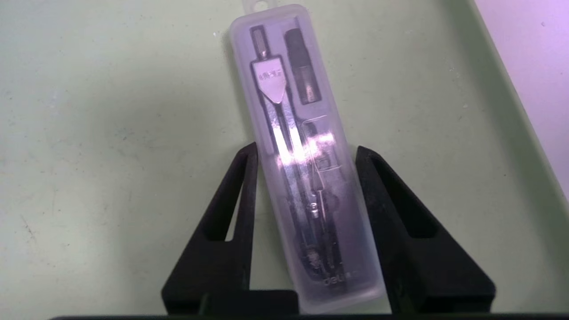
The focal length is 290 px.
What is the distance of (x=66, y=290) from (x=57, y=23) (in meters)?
0.125

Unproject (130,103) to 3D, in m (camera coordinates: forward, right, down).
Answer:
(0.133, -0.072, -0.027)

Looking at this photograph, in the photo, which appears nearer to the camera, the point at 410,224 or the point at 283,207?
the point at 410,224

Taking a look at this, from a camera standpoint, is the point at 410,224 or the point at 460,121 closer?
the point at 410,224

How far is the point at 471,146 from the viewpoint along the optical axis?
0.131 metres

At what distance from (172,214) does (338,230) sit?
74 millimetres

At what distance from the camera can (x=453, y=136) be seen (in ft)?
0.433

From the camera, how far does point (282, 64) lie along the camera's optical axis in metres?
0.136

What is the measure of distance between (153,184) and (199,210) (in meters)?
0.024

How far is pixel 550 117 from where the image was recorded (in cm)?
13.5

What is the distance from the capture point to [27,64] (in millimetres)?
136

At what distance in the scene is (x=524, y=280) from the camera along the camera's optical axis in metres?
0.124

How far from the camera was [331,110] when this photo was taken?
134 mm

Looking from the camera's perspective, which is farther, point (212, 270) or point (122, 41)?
point (122, 41)

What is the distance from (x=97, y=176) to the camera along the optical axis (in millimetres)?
129

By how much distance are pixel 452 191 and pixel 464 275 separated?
6.3cm

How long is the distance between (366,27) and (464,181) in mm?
86

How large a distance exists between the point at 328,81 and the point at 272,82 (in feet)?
0.087

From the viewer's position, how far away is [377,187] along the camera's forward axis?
4.25 inches

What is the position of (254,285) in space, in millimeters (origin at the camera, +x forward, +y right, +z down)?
(124, -13, 53)

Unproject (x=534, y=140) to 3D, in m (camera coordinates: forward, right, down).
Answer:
(0.132, 0.117, -0.010)
